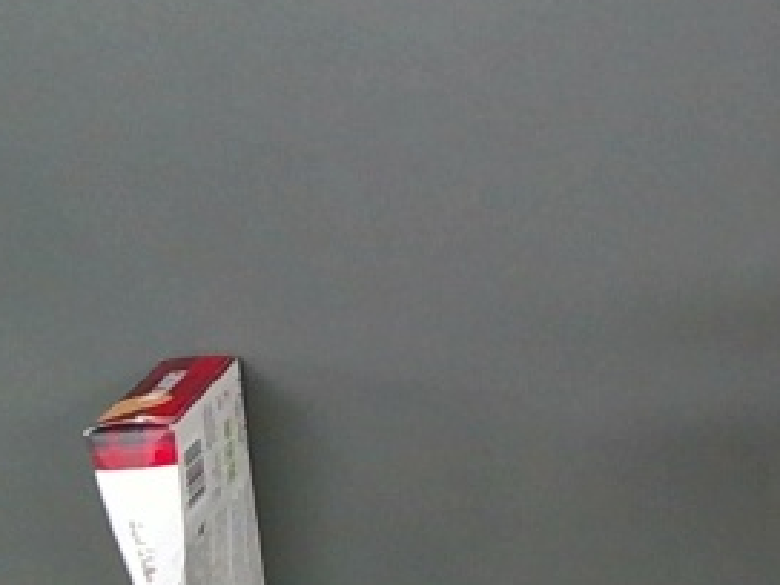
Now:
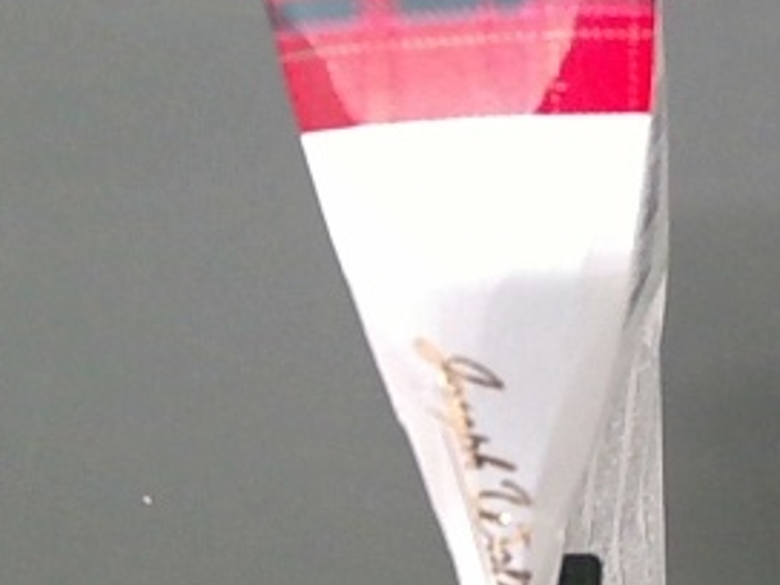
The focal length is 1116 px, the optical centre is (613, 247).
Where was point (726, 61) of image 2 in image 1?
[294, 227]
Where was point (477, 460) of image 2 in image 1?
moved
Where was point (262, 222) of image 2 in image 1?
out of view
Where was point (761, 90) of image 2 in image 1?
[329, 256]
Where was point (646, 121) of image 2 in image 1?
moved
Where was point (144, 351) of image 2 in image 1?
out of view
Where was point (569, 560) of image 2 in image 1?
on the gripper
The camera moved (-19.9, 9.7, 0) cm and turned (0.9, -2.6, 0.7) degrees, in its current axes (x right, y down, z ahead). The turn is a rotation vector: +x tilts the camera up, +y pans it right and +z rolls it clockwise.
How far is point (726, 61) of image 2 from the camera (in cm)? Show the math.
Match in image 1: (294, 227)
Lens distortion: small
With the camera's turn undone = (294, 227) rotated by (-0.9, 2.6, -0.7) degrees = (348, 248)
Disparity in x = 348 − 726 = -378 px
Pixels from centre = 348 − 613 = -265 px
Depth = (focal length × move right − pixels from centre × move ahead) / disparity = (1116 × (-19.9) − (-265) × 0) / (-378) = (-22208.4 − 0) / (-378) = -22208.4 / (-378) = 58.8 cm
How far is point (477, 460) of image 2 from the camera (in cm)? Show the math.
Match in image 1: it moved, so can't triangulate
Depth ≈ 12.7 cm
